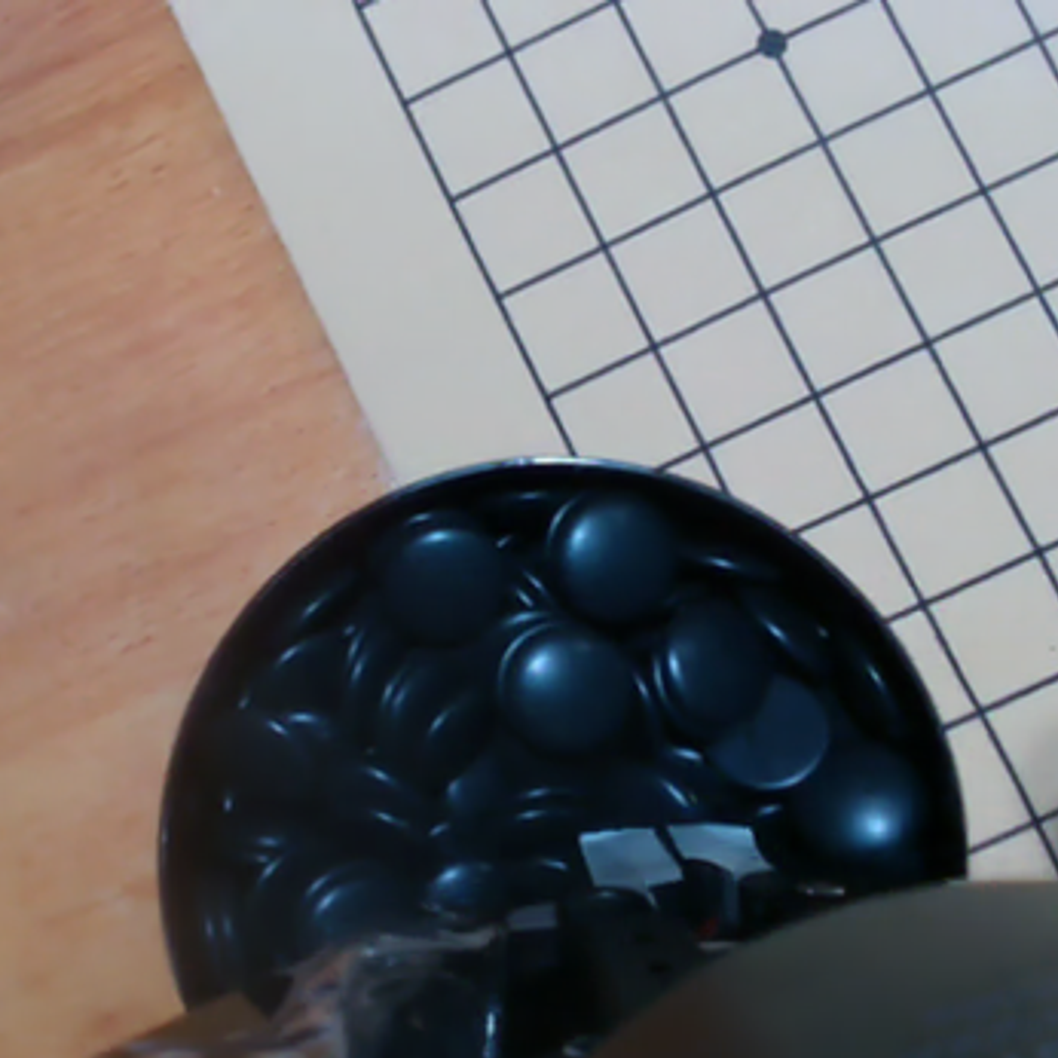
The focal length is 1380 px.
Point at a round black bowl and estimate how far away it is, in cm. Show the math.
Pixel: (558, 655)
Opposite edges: (171, 763), (895, 643)
Apparent span = √((895 − 171)² + (763 − 643)²) = 734 px
Physical span ≈ 12.0 cm
Depth = focal length × physical span / apparent span = 1380 × 12.0 / 734 = 22.6 cm
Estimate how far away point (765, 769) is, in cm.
23.0
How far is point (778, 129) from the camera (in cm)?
27.7
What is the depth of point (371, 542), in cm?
23.6
